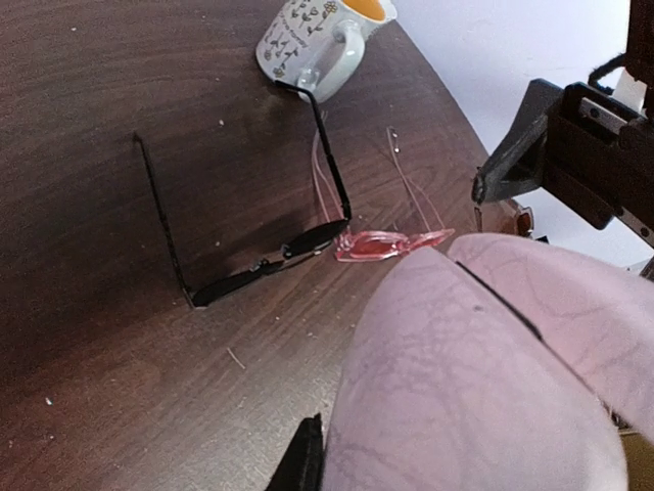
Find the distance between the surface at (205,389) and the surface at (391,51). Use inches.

22.5 in

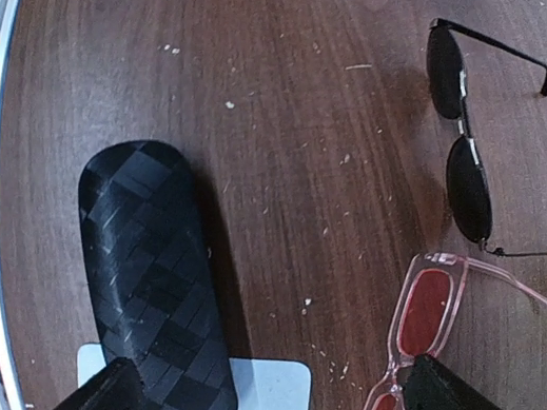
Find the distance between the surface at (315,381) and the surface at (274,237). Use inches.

3.5 in

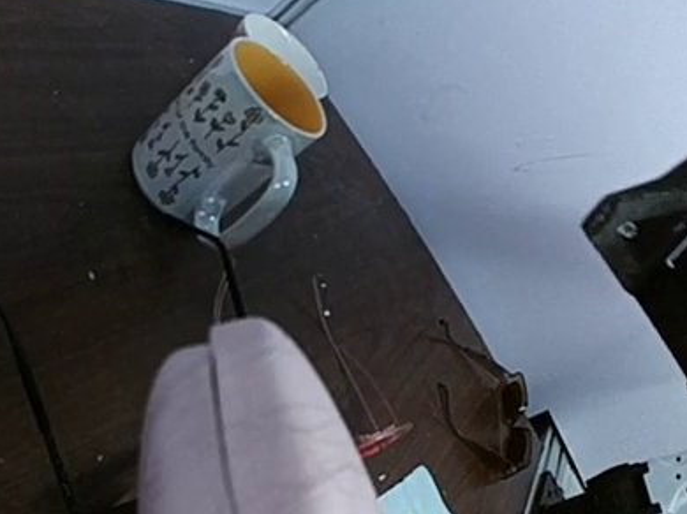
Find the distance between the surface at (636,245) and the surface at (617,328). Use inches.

23.3 in

